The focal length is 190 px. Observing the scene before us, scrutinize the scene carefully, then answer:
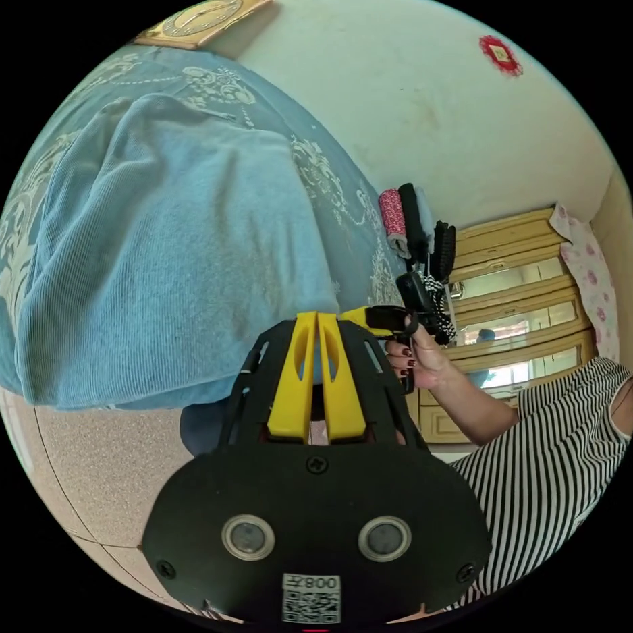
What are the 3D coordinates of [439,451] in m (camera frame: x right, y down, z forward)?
(1.241, 1.346, 1.347)

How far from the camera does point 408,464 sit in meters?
0.044

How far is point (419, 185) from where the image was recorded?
1.125 metres

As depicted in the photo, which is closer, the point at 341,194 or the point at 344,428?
the point at 344,428

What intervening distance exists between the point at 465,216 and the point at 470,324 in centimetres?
109.0

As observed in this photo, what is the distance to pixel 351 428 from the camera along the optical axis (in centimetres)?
6.2

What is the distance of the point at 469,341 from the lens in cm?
152.7

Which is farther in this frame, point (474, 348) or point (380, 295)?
point (474, 348)

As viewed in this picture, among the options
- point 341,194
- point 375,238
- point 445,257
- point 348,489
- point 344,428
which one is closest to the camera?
point 348,489

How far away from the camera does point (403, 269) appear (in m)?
1.191

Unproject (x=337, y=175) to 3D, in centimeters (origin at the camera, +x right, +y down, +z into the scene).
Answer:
(8.5, -58.1, 65.0)

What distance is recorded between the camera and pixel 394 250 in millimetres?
1106

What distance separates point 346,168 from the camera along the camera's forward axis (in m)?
0.779

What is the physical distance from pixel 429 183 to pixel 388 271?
0.990 metres

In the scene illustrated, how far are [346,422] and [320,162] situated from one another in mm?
785

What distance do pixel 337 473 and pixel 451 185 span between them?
1.861 m

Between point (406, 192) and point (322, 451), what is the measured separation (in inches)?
55.95

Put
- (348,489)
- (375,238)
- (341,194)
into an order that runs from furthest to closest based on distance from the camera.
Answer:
(375,238), (341,194), (348,489)

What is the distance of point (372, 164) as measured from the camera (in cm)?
98.5

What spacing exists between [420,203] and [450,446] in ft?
7.143

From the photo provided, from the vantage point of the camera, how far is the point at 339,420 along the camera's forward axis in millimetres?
65

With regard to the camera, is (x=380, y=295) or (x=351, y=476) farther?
(x=380, y=295)

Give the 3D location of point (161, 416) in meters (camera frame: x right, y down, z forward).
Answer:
(-0.629, 0.398, 0.541)
